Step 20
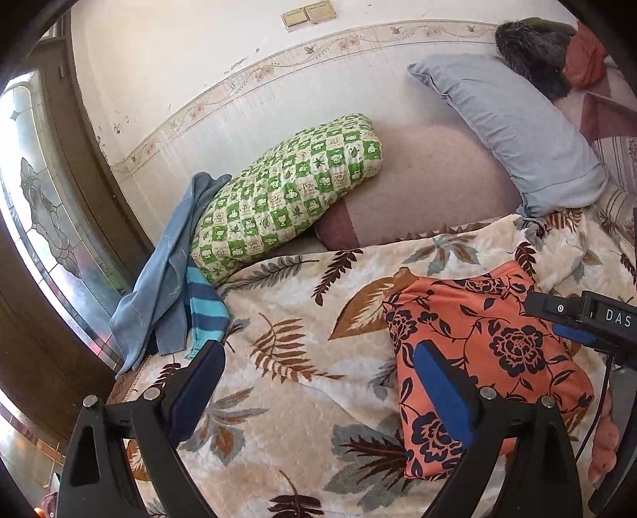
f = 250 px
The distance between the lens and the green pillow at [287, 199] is 19.3 inches.
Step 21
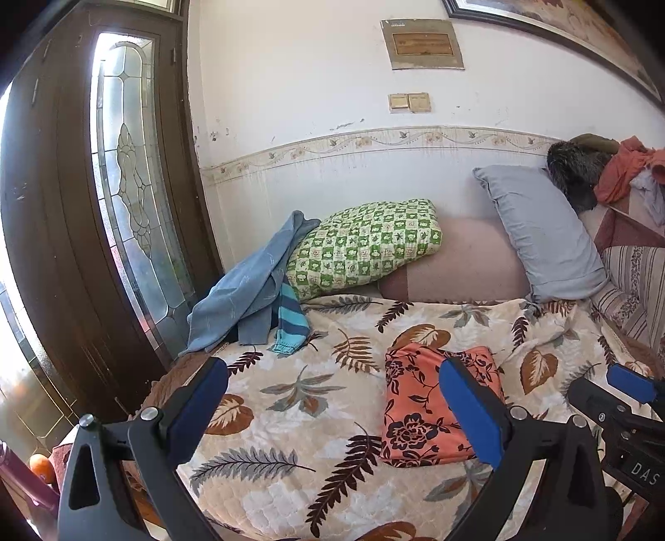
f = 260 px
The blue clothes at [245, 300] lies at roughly 26.8 inches from the camera.
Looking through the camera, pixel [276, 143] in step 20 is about 30.0 inches away.
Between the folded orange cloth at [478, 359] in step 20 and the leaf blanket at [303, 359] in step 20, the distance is 9.7 inches.
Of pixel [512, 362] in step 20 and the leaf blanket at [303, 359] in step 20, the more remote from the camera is the leaf blanket at [303, 359] in step 20.
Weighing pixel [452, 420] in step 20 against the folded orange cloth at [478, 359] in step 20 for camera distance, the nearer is pixel [452, 420] in step 20.
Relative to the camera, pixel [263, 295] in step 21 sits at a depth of 27.7 inches.
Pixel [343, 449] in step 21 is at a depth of 14.4 inches.
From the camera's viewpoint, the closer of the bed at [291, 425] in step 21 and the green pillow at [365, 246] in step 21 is the bed.
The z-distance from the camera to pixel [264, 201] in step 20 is 19.8 inches.
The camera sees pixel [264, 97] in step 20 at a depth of 25.9 inches.
